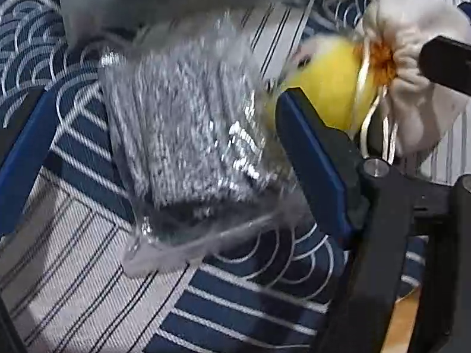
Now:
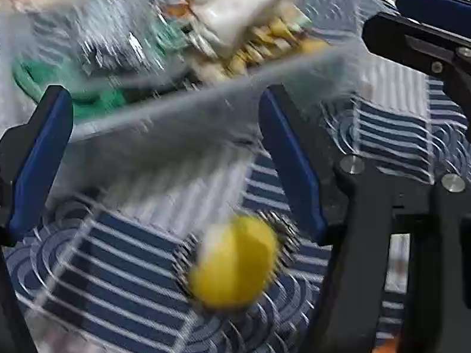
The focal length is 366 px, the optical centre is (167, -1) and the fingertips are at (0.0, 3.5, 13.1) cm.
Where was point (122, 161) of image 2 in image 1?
[162, 6]
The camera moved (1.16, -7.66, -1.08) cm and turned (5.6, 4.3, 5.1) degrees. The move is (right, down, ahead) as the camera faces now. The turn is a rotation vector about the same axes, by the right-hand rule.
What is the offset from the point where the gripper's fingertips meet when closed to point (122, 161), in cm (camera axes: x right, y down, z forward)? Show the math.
In image 1: (162, 6)
Lens distortion: too large to triangulate
Estimated depth ≈ 18.3 cm
Right of the camera ≈ -2.5 cm
Down from the camera ≈ 8.7 cm
From the fingertips = (right, down, depth) − fingertips = (-2.5, 8.7, 18.3) − (0.0, 3.5, 13.1) = (-2.5, 5.2, 5.2) cm
Between the fingers? no
